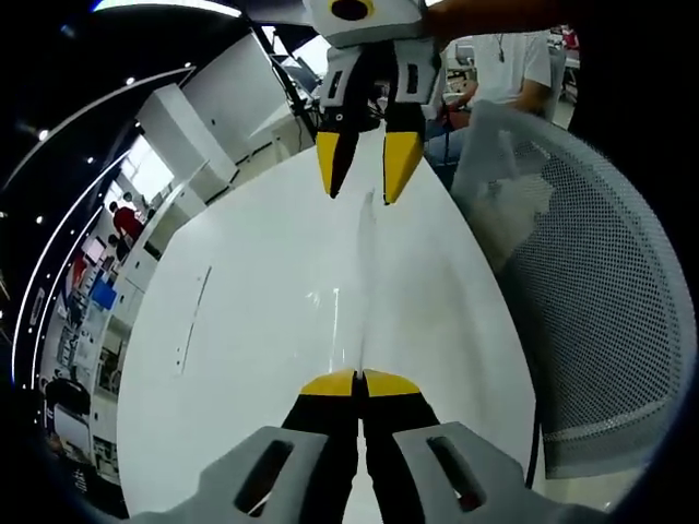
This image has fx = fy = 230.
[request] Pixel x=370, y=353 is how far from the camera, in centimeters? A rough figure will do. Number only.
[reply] 25
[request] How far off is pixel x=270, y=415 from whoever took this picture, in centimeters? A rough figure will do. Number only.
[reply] 24
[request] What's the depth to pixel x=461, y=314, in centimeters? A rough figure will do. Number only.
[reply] 24
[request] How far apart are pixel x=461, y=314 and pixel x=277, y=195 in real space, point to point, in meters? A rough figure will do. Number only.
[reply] 0.56
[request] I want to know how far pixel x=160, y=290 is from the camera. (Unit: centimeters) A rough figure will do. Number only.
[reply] 64
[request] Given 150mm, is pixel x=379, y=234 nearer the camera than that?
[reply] No.
